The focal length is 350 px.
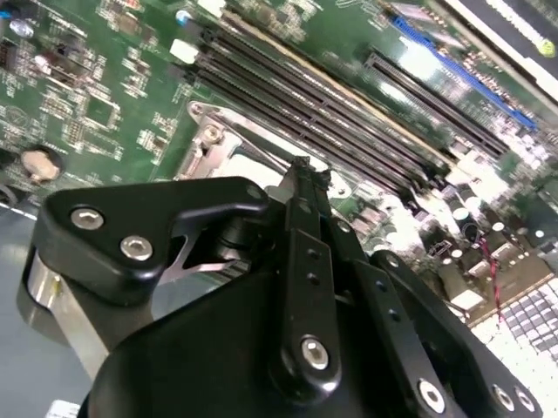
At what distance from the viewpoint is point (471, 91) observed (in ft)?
0.553

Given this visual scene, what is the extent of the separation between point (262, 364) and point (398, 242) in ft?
0.602

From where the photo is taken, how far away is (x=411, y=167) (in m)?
0.193

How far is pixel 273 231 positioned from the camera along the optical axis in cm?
11.1

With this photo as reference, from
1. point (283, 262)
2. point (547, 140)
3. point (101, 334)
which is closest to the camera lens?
point (101, 334)

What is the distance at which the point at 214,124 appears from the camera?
181 mm

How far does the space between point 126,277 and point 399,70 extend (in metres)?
0.147

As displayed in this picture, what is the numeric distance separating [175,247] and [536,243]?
21.1 centimetres

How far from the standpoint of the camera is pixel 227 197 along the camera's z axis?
10.4 cm

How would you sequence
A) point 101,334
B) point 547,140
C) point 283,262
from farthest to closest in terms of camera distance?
point 547,140 > point 283,262 > point 101,334

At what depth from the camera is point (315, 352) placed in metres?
0.063

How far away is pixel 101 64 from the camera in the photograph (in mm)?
170

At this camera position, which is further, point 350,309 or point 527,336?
point 527,336

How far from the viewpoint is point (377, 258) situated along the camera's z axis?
0.116m

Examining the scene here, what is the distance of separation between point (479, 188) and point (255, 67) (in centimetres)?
14.5

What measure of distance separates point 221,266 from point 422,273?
18.2 cm

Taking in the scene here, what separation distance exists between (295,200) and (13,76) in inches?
6.54

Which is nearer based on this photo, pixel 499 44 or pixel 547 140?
pixel 499 44

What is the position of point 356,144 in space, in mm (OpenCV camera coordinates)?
(42, -34, 185)

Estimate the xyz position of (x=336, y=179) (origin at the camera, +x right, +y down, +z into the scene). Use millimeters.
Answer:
(34, -16, 200)

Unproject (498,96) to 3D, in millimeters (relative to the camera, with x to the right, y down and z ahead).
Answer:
(104, -52, 161)

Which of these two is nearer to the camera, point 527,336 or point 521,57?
point 521,57

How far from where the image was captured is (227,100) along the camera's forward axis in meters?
0.178
